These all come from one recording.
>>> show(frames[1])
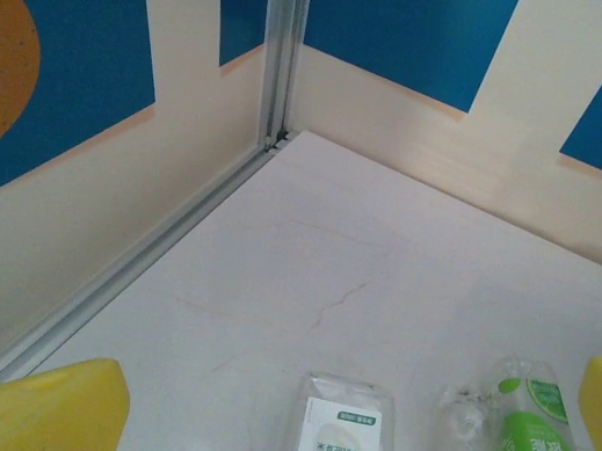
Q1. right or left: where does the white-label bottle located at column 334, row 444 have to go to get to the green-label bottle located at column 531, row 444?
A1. Right

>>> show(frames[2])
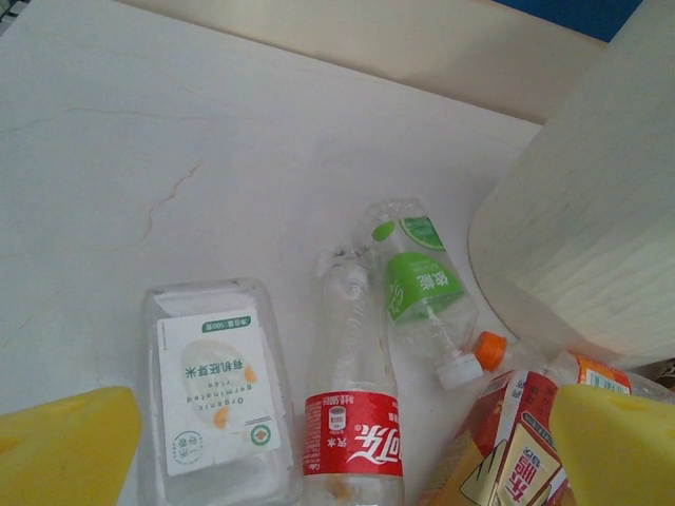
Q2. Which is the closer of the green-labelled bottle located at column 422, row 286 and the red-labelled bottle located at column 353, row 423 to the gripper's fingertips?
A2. The red-labelled bottle

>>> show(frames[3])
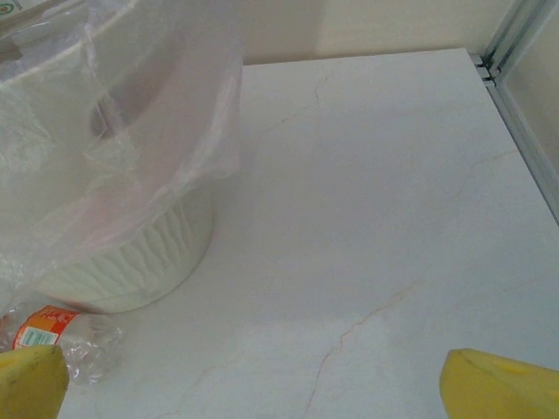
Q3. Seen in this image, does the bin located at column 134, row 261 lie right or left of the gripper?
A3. Left

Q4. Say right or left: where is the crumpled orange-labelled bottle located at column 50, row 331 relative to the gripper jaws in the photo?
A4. Left

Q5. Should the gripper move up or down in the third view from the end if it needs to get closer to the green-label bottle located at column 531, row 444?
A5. Down

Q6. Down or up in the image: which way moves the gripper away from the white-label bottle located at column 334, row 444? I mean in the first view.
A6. Up

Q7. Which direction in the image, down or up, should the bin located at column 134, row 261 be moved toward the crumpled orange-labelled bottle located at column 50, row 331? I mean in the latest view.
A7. Down

